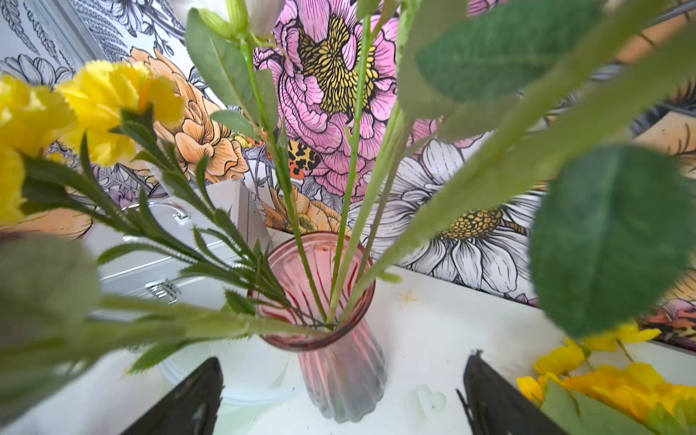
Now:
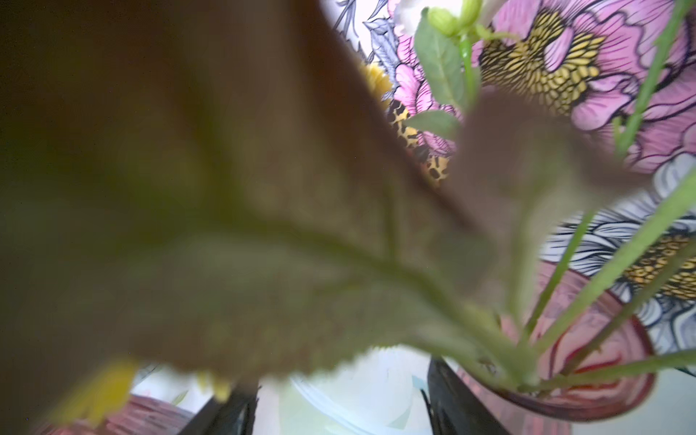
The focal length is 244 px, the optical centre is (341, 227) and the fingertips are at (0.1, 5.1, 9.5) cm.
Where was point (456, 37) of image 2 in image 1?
[236, 40]
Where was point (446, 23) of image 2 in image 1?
[220, 26]
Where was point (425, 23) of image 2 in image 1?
[195, 24]
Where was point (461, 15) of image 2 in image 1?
[232, 21]
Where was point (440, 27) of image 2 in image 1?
[215, 29]
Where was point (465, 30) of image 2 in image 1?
[242, 35]
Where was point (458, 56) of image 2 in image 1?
[241, 59]
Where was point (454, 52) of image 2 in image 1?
[237, 55]
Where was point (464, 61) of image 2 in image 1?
[247, 64]
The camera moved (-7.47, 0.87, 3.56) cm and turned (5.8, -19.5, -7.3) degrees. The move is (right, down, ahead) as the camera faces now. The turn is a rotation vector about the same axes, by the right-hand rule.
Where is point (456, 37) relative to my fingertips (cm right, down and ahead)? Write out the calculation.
Match in image 1: (236, 40)
Lens distortion: small
With the camera's turn undone = (236, 40) rotated by (-5.8, 19.5, 7.3) degrees = (348, 81)
Parallax in x = 348 - 456 = -108 px
Pixels from centre = 348 - 341 = 7 px
Depth = (focal length * move right - pixels from centre * move ahead) / parallax = (244 * (-7.47) - 7 * 3.56) / (-108) = (-1822.68 - 24.92) / (-108) = -1847.6 / (-108) = 17.1 cm
Right of the camera ≈ 8.1 cm
Down from the camera ≈ -12.5 cm
From the fingertips = (right, down, depth) - fingertips = (8.1, -12.5, 17.1) - (0.1, 5.1, 9.5) = (8.0, -17.6, 7.6) cm
Would the fingertips close on that exact spot? no
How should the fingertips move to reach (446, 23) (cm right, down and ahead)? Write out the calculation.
Match in image 1: (220, 26)
Lens distortion: small
With the camera's turn undone = (220, 26) rotated by (-5.8, 19.5, 7.3) degrees = (337, 71)
Parallax in x = 337 - 446 = -109 px
Pixels from centre = 337 - 341 = -4 px
Depth = (focal length * move right - pixels from centre * move ahead) / parallax = (244 * (-7.47) - (-4) * 3.56) / (-109) = (-1822.68 - (-14.24)) / (-109) = -1808.44 / (-109) = 16.6 cm
Right of the camera ≈ 7.2 cm
Down from the camera ≈ -13.0 cm
From the fingertips = (right, down, depth) - fingertips = (7.2, -13.0, 16.6) - (0.1, 5.1, 9.5) = (7.1, -18.1, 7.1) cm
Would the fingertips close on that exact spot? no
